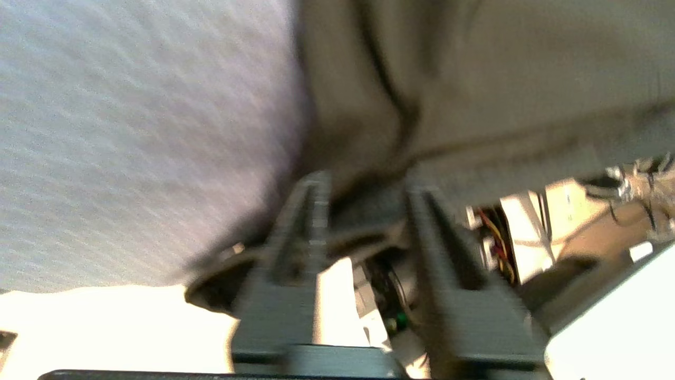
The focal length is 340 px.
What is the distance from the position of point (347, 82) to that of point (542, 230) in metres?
0.517

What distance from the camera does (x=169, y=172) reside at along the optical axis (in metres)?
0.119

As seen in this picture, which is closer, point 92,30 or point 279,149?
point 92,30

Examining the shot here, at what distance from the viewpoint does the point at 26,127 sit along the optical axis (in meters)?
0.098

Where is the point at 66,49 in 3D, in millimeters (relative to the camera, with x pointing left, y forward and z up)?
(74, 92, 39)

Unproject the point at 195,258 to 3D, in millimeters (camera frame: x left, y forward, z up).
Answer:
(68, 163, -30)

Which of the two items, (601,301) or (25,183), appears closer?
(25,183)

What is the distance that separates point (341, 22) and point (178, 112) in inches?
2.38

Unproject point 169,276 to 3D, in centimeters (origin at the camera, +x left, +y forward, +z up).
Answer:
(8.3, 16.9, -4.0)

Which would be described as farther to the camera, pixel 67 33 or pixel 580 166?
pixel 580 166

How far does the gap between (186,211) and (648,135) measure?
9.06 inches

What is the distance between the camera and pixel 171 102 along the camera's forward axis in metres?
0.106

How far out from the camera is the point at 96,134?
0.343 feet

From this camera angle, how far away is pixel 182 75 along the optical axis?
10.3 centimetres

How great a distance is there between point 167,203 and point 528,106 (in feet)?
0.505

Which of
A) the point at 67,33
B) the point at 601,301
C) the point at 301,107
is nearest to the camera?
the point at 67,33

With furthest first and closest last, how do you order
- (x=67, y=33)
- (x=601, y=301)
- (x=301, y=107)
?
(x=601, y=301) → (x=301, y=107) → (x=67, y=33)

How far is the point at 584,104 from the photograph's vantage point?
158mm

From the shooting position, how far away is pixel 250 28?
0.340 feet

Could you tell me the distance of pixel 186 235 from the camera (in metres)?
0.145

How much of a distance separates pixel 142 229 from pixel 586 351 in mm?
288

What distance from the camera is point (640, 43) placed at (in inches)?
6.21

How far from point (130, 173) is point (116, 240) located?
35 millimetres
